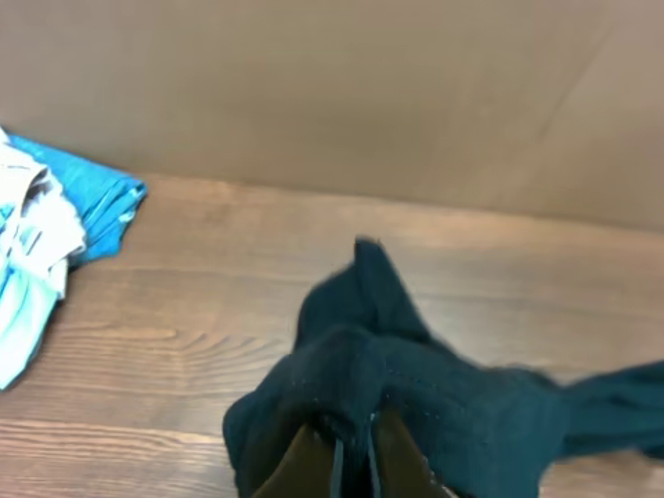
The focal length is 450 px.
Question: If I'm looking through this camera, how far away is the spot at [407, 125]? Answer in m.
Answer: The camera is 0.605 m from the spot at [407, 125].

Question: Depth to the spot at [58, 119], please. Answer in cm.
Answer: About 64.0 cm from the camera.

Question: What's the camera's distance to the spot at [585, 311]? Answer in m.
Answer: That's 0.663 m.

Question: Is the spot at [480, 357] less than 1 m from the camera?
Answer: Yes.

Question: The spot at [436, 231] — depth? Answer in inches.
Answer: That's 28.1 in.

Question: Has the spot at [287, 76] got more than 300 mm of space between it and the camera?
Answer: Yes.

